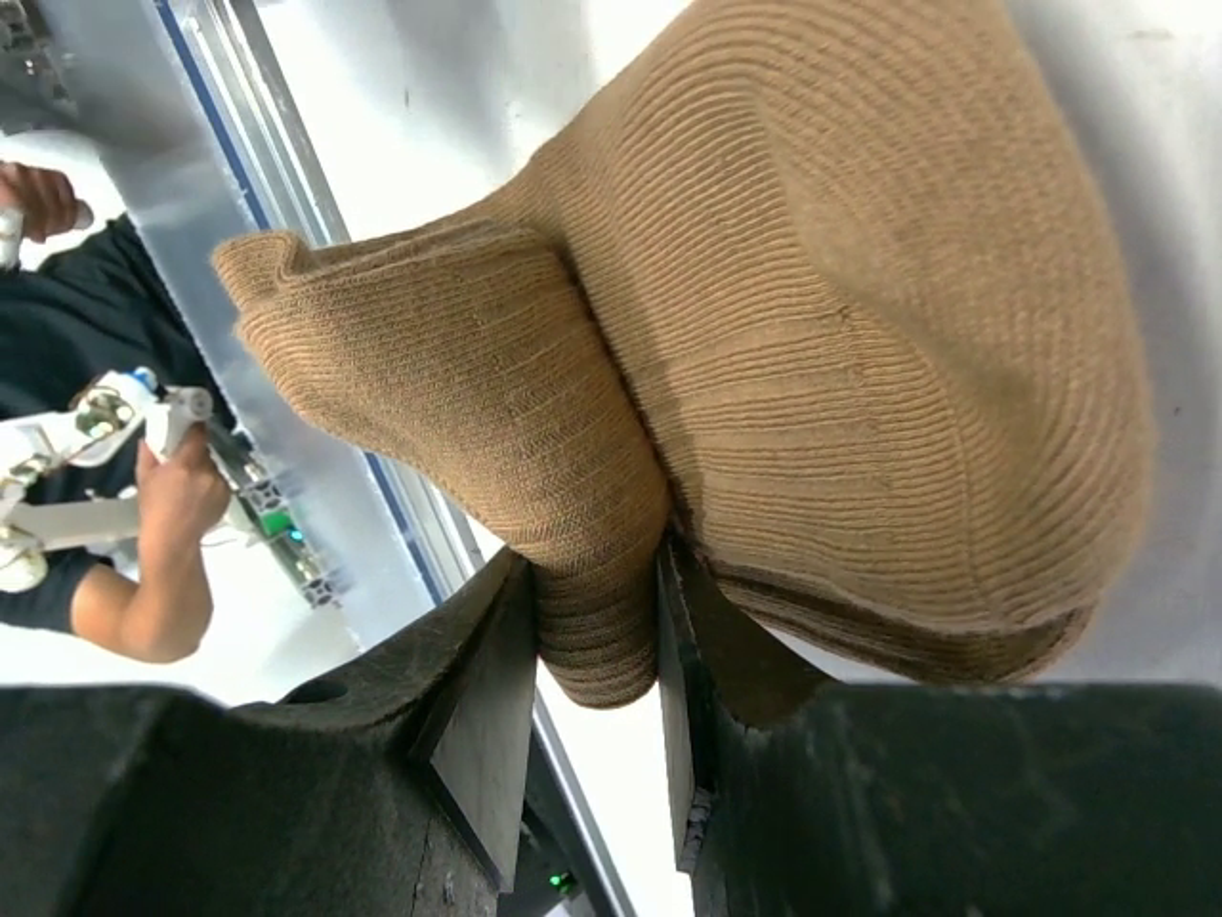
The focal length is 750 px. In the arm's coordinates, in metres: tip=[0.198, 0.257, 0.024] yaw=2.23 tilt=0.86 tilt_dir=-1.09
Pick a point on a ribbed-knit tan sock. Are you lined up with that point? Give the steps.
Ribbed-knit tan sock: at (825, 220)
Going straight down, the gripper lands at: (638, 523)
Gap right in the picture ~ 0.037 m
Gap up in the picture ~ 0.081 m
Picture right, in the arm's axes = (cos(yaw), sin(yaw)) = (cos(2.23), sin(2.23)) = (-0.612, 0.790)
Picture up, in the arm's axes = (-sin(yaw), cos(yaw)) = (-0.790, -0.612)
Move = gap right * picture right + gap up * picture up = 0.037 * (-0.612, 0.790) + 0.081 * (-0.790, -0.612) = (-0.087, -0.020) m
Goal = tip + move = (0.198, 0.257) + (-0.087, -0.020) = (0.111, 0.237) m
Length of the move = sqrt((-0.087)**2 + (-0.020)**2) = 0.089 m
Lined up (within 0.02 m)? 0.089 >= 0.02, so no
